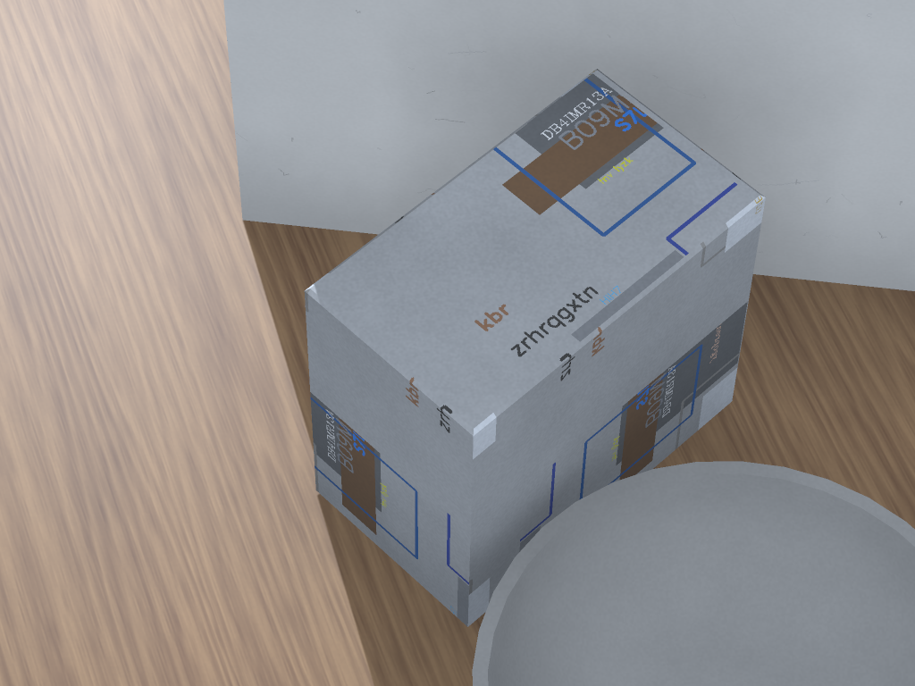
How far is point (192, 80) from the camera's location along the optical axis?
660 millimetres

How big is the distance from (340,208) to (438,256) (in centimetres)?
9.3

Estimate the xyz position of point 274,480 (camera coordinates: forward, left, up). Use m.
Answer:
(0.597, 0.039, -0.029)

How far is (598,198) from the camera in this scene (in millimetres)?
548

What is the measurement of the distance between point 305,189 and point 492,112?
5.4cm

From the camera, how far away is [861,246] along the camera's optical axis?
0.616 meters

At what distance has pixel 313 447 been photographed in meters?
0.601

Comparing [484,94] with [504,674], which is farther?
[484,94]

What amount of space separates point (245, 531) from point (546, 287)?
0.097 metres

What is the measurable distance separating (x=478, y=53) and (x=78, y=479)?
0.125 m

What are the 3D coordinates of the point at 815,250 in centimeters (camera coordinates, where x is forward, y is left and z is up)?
(62.0, -8.0, 2.1)

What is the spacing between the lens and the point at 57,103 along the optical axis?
2.152 feet

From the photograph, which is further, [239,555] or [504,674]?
[239,555]

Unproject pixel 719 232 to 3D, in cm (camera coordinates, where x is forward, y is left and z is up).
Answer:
(54.4, -5.1, 2.2)

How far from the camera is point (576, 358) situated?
0.529 m

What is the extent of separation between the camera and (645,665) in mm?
567

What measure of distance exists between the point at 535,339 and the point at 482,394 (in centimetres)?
1.6

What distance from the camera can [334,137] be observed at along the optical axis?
608mm

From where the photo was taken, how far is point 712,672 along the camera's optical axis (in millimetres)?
567

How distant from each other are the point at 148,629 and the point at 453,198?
0.112 m
